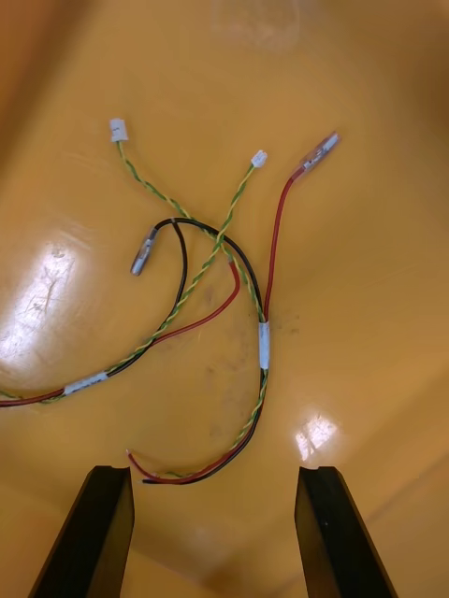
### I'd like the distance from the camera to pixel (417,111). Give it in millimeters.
It's 142 mm away.

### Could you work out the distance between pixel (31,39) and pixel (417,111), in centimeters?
Estimated: 14.7 cm.

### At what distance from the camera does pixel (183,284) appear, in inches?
Somewhere near 6.5 in.

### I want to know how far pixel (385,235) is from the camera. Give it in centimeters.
Around 15.8 cm.

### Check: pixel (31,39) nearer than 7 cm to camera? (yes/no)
no

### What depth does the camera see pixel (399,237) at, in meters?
Roughly 0.158 m from the viewpoint.

